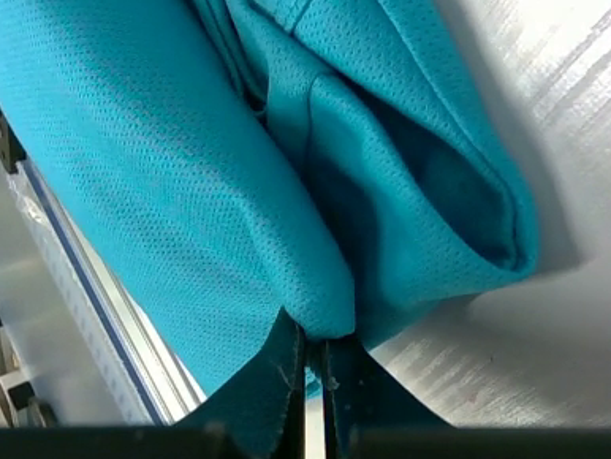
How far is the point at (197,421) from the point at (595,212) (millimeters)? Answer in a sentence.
I'd say 66 millimeters.
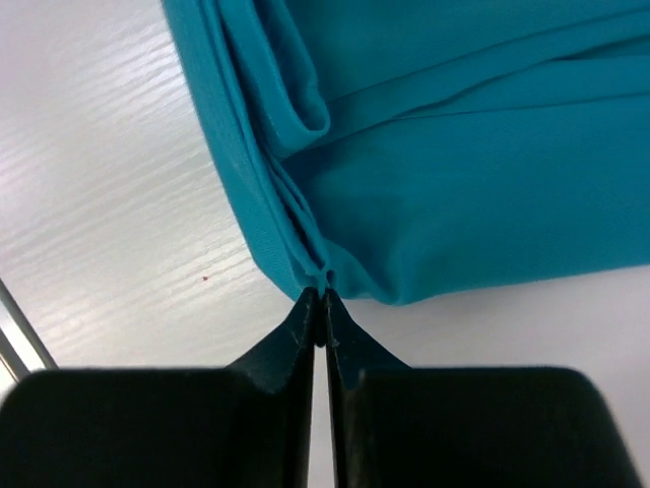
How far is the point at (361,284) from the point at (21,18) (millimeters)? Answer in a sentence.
I'd say 175 millimeters.
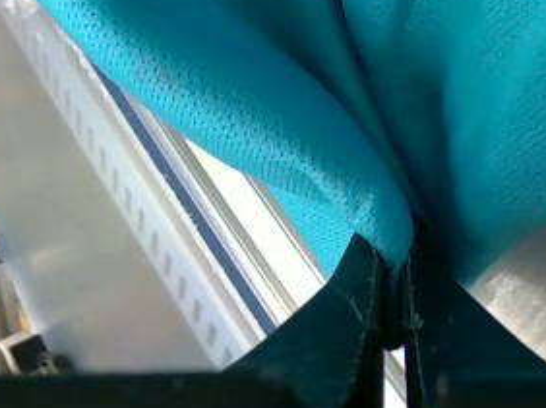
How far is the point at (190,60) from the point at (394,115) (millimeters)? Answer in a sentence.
I'd say 39 millimeters.
